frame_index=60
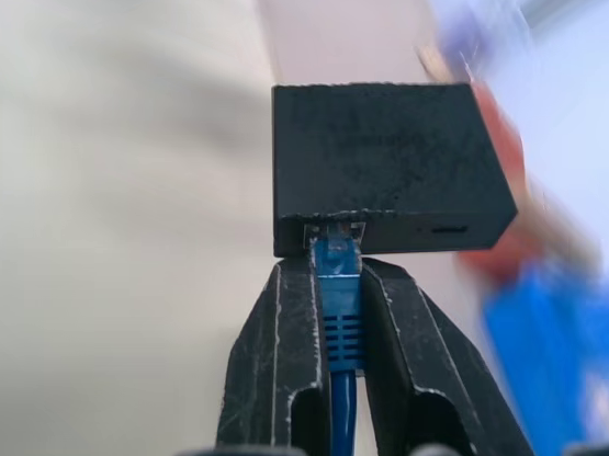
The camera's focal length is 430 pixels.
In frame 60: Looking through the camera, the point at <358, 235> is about 98 millimeters away.
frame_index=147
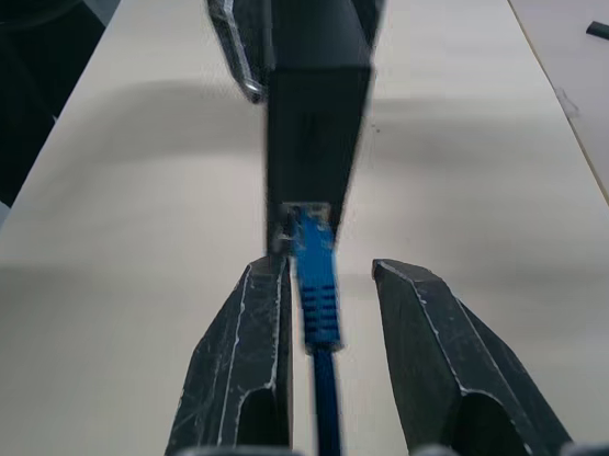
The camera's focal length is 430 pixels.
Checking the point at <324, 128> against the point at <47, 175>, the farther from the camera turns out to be the point at <47, 175>.
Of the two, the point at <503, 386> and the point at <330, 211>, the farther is the point at <330, 211>.
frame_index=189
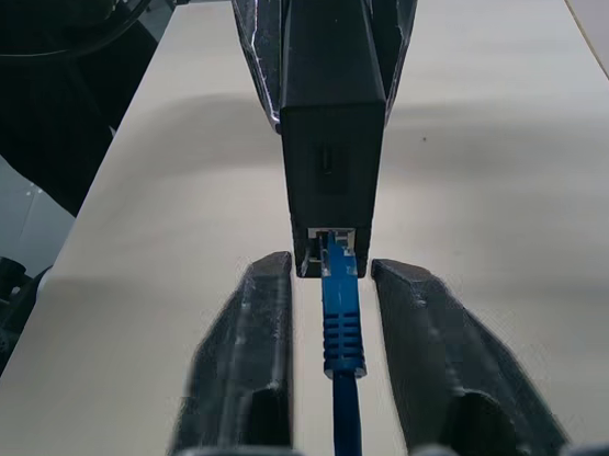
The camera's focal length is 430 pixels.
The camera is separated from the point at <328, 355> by 85 millimeters.
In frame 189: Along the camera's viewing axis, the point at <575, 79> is 317 millimeters out.
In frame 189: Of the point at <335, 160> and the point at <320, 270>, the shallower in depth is the point at <335, 160>.
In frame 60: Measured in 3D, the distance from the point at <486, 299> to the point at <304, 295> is 327 millimeters.
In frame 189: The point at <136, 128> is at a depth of 343 millimeters.
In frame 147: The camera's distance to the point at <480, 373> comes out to 62 millimeters.
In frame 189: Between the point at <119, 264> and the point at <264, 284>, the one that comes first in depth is the point at <264, 284>.
